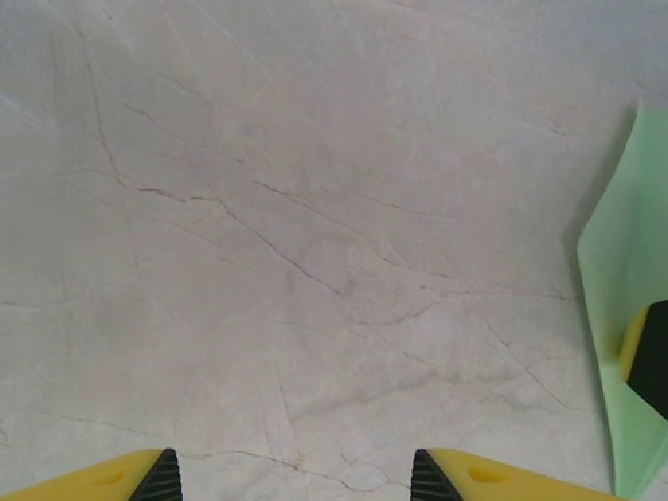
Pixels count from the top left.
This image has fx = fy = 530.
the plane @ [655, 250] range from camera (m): 0.286
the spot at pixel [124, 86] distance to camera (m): 0.184
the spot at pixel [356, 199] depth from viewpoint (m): 0.217
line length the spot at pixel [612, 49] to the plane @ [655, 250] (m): 0.107
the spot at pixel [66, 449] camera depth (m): 0.161
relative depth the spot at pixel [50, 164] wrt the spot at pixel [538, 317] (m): -0.078
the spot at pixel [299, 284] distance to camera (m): 0.202
